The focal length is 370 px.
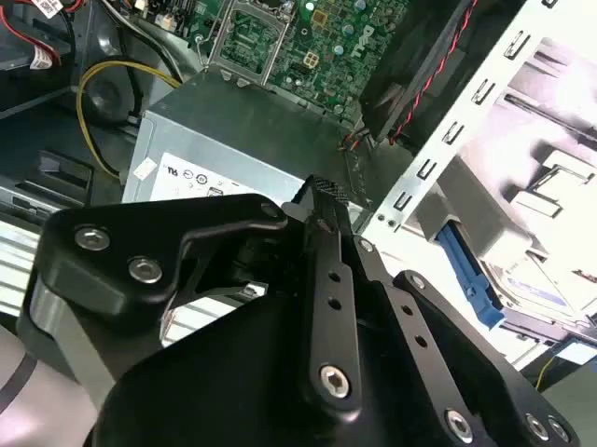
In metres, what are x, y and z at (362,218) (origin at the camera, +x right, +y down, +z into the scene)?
(0.040, -0.002, 0.225)

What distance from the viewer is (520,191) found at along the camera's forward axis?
14.51 inches

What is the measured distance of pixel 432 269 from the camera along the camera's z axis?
0.450 metres

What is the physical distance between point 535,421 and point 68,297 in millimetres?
97

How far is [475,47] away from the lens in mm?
170

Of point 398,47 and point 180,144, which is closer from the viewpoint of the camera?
point 180,144

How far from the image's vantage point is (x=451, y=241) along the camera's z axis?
1.137ft

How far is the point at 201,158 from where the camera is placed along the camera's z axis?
211mm

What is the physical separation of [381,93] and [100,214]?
19.5 centimetres

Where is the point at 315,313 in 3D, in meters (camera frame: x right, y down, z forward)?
(0.004, 0.019, 0.077)

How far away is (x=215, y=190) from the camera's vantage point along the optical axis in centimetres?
22.2

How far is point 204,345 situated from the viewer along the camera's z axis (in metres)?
0.068

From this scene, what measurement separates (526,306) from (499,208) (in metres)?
0.079

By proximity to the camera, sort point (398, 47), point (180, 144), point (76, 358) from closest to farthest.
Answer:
point (76, 358)
point (180, 144)
point (398, 47)

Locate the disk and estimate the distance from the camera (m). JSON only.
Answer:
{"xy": [547, 280], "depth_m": 0.332}

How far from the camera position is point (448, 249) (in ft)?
1.137

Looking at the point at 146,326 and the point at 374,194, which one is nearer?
the point at 146,326

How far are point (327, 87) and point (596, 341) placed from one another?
0.967 ft
